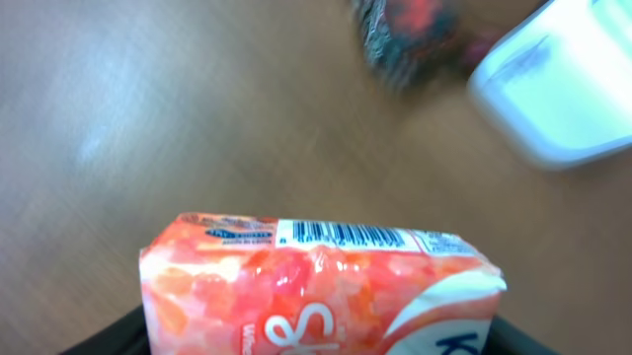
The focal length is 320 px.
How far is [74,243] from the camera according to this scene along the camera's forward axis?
5.61 inches

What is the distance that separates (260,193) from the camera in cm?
17.0

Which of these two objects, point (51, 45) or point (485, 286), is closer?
point (485, 286)

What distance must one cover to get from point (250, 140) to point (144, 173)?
2.16 inches

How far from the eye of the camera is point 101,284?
14.2cm

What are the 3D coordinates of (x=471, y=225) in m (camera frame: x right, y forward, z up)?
(0.100, 0.201, -0.031)

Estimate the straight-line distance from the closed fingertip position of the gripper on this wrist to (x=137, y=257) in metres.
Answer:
0.100

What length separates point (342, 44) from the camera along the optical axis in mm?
203

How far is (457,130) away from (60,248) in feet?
0.755

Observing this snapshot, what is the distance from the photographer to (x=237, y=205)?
6.51 inches

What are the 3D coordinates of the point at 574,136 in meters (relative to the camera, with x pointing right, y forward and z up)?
(0.154, 0.186, 0.024)

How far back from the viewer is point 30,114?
0.148 metres

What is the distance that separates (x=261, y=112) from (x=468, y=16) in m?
0.180

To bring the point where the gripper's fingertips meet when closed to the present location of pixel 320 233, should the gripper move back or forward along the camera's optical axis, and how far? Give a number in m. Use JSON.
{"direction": "back", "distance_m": 0.030}

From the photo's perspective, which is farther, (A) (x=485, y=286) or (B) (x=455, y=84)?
(B) (x=455, y=84)

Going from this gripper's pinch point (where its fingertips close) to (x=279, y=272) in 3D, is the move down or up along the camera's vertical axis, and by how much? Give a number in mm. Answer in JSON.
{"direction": "up", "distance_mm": 18}

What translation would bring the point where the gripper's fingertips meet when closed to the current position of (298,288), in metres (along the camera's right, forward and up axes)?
(-0.002, -0.040, 0.016)

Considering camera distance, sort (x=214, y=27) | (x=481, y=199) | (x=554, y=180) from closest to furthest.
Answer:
(x=214, y=27), (x=481, y=199), (x=554, y=180)

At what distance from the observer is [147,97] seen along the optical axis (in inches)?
6.48

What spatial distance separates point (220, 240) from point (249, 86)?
0.136 m

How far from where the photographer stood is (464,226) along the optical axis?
19.9 cm

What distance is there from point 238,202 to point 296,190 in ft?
0.104

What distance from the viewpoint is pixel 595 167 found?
0.242 metres

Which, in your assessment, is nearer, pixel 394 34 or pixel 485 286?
pixel 485 286

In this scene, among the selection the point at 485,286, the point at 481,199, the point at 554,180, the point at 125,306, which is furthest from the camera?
the point at 554,180

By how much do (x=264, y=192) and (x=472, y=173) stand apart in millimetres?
137

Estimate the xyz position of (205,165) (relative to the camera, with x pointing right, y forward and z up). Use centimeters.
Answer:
(-5.5, 16.5, 0.6)
